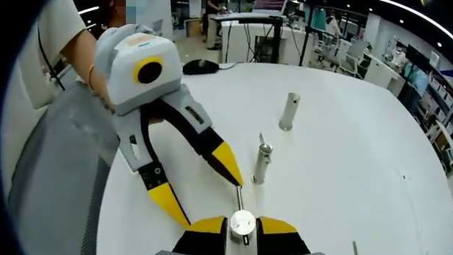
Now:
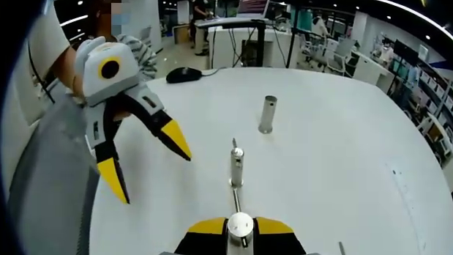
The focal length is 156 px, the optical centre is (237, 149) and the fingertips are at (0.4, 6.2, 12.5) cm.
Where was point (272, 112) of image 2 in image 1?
[294, 110]
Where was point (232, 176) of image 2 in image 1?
[255, 171]
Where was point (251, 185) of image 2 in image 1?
[271, 182]
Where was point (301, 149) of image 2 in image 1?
[320, 148]
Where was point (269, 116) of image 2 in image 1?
[291, 113]
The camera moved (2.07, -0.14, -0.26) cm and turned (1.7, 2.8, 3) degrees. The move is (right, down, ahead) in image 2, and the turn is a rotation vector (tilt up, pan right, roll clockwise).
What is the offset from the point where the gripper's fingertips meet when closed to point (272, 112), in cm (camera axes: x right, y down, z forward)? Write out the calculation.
Match in image 1: (294, 110)
Lens distortion: too large to triangulate
Estimated depth: about 23.5 cm
Right of the camera: about 5.6 cm
Down from the camera: about -5.9 cm
Offset = (right, down, depth) - fingertips = (5.6, -5.9, 23.5) - (0.4, 6.2, 12.5) = (5.2, -12.1, 11.0) cm
If I closed now, would that point be between the fingertips? no
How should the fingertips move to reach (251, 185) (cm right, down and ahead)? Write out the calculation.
Match in image 1: (271, 182)
Lens distortion: too large to triangulate
Estimated depth: about 20.0 cm
Right of the camera = (x - centre x) * depth / focal length = (251 - 237) * 20.0 / 156 = 1.8 cm
Down from the camera = (y - centre y) * depth / focal length = (185 - 149) * 20.0 / 156 = 4.6 cm
Offset = (right, down, depth) - fingertips = (1.8, 4.6, 20.0) - (0.4, 6.2, 12.5) = (1.4, -1.6, 7.5) cm
If I closed now, would that point be between the fingertips? no
